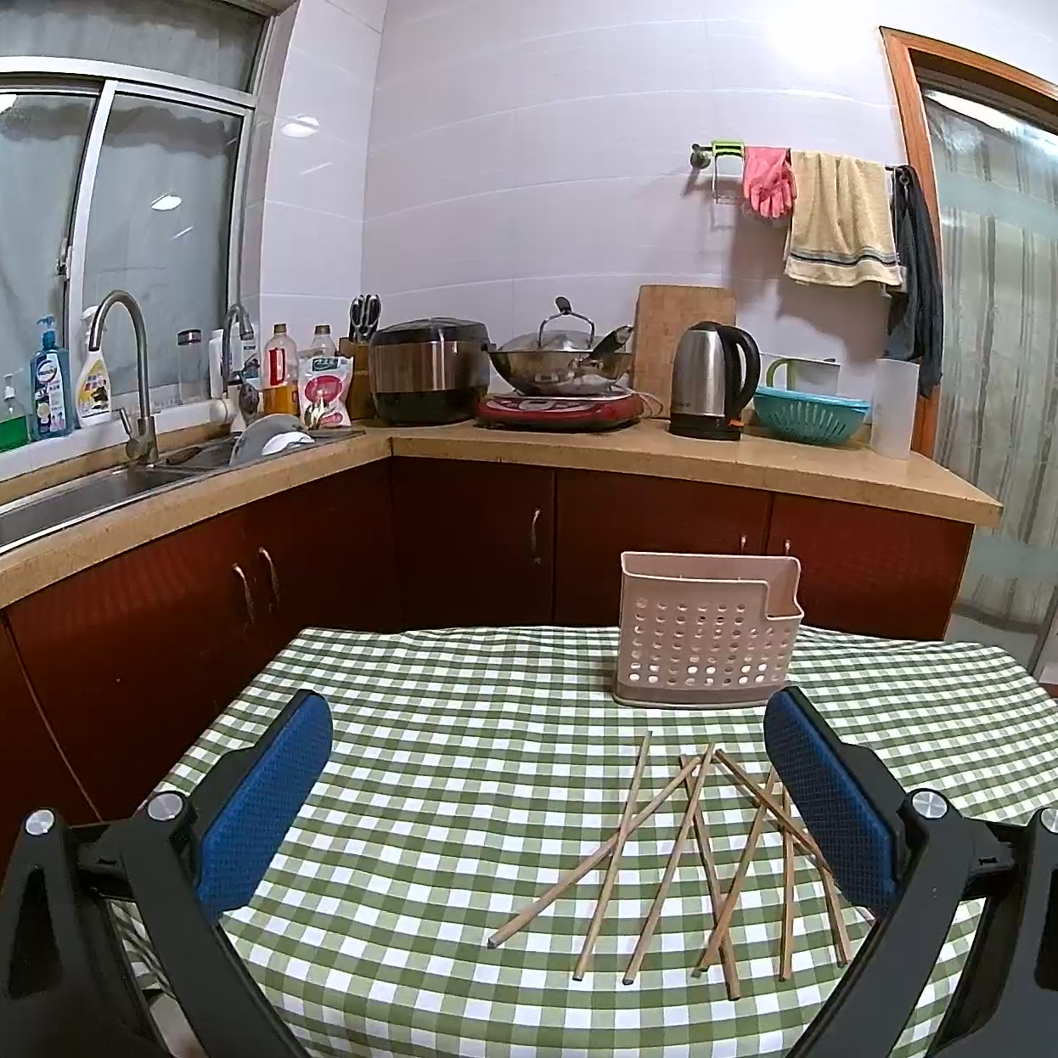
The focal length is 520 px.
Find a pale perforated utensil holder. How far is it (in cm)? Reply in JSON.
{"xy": [707, 627], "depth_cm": 47.6}
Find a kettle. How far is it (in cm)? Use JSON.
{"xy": [711, 381], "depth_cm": 94.7}
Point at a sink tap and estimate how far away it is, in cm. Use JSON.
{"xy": [141, 446], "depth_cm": 82.5}
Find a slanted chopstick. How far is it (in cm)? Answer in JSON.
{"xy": [702, 837], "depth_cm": 34.4}
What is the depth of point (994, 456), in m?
1.204
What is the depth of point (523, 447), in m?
0.902
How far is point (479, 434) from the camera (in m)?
1.000
